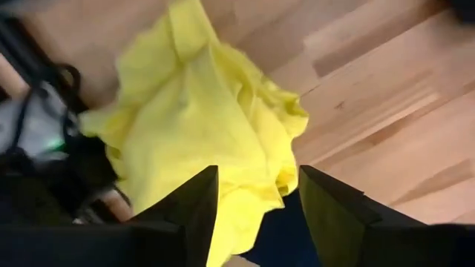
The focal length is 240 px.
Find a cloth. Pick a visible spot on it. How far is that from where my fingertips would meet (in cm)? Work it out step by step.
Where the fingertips would meet: pixel (261, 177), depth ≈ 11.0 cm
Cloth: pixel (200, 114), depth ≈ 16.5 cm
Ahead = object depth - fingertip depth = 16.5 - 11.0 = 5.5 cm
Right of the fingertips ≈ -3.7 cm
Down from the fingertips ≈ -3.3 cm
Distance = sqrt(ahead^2 + right^2 + down^2) = sqrt(5.5^2 + (-3.7)^2 + (-3.3)^2) = 7.4 cm
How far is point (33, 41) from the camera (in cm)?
21.8
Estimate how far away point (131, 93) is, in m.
0.191
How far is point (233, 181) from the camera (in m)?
0.195
